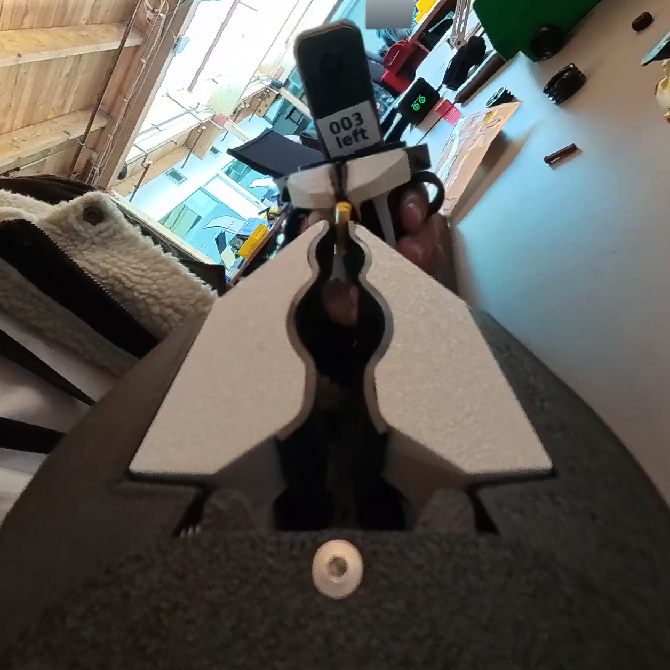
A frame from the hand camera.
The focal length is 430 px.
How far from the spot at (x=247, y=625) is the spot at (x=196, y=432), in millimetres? about 30 millimetres
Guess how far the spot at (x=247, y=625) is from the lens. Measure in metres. about 0.051 metres
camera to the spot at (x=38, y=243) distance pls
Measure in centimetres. about 25.3 centimetres
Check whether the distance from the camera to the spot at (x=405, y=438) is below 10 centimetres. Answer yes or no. yes
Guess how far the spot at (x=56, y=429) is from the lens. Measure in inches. about 10.4 inches
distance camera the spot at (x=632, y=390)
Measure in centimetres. about 16.0 centimetres
